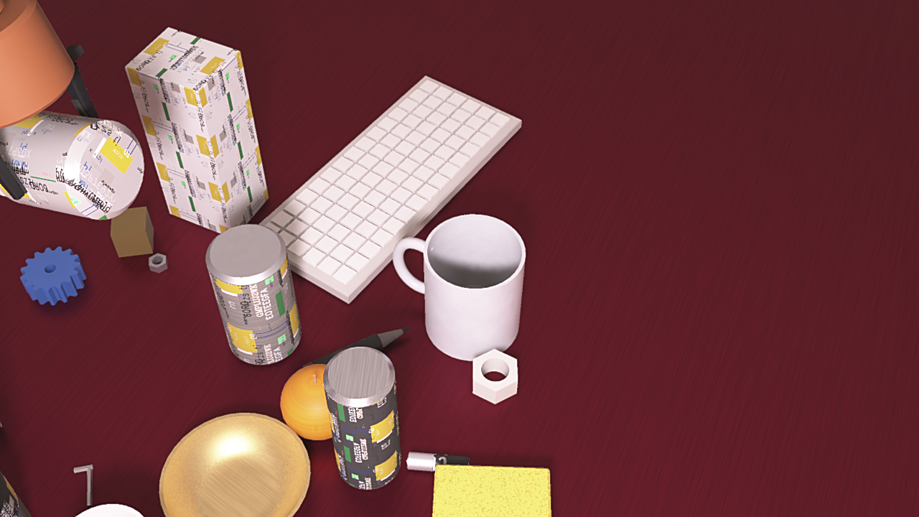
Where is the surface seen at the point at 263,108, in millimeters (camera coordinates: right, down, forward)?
(-219, -168, 1123)

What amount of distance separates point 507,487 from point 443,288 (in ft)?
0.563

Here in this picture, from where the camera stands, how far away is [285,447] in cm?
82.6

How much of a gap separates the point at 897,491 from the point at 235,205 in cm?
64.5

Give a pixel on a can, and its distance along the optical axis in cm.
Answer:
(255, 293), 81.9 cm

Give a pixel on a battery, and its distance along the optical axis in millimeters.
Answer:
(433, 460), 824 millimeters

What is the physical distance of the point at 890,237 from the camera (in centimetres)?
100.7

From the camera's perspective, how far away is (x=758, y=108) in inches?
44.55

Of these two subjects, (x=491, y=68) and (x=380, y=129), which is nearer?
(x=380, y=129)

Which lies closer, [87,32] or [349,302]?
[349,302]

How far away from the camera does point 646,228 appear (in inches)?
39.80

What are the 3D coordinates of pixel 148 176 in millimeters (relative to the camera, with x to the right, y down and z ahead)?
(-326, -86, 1052)

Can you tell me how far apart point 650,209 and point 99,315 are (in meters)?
0.550

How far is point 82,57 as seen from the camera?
46.33 inches

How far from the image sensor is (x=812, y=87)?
3.792 feet

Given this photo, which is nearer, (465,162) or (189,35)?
(189,35)

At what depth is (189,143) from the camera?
91.3 centimetres

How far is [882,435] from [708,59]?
1.675 ft

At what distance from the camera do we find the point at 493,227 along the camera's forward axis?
0.888 meters
